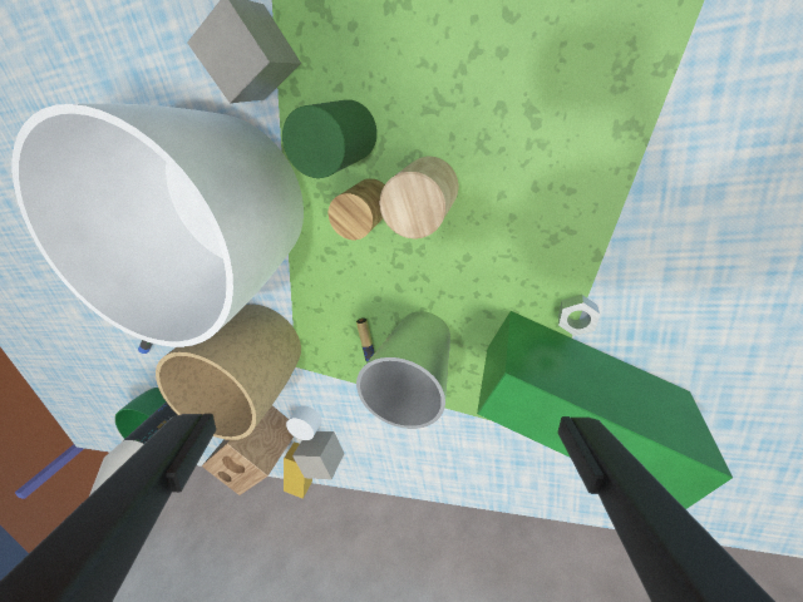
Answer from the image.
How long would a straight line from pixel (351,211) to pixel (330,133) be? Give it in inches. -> 2
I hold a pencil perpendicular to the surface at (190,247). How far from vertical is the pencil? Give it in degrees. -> 80
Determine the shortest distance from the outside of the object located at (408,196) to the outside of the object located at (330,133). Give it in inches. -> 1
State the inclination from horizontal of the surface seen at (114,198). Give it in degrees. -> 83
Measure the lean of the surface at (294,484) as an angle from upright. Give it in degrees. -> 90
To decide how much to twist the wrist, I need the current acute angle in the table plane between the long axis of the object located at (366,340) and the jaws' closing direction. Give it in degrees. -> 79
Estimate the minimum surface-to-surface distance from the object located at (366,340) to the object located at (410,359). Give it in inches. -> 1
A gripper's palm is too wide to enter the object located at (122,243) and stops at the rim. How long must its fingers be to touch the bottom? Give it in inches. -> 4
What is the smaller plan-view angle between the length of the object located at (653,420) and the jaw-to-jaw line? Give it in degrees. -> 18
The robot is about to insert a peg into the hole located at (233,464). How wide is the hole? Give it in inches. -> 1
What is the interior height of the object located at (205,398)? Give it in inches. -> 3
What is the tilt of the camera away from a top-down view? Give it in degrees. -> 34
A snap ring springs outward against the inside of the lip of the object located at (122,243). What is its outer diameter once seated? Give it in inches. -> 6
